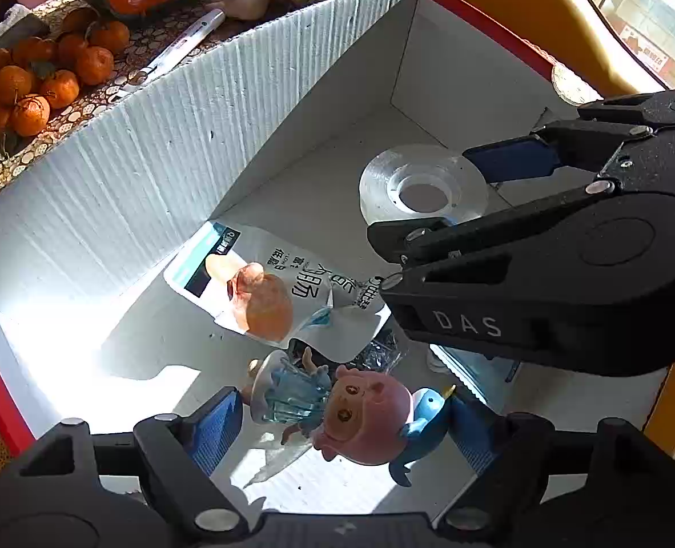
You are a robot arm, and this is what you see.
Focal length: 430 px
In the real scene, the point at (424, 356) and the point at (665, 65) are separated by 2132 millimeters, point to point.
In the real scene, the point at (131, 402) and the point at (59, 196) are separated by 109 millimeters, point to point.
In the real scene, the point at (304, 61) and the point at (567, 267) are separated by 171 millimeters, point to point.
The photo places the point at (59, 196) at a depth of 139 millimeters.
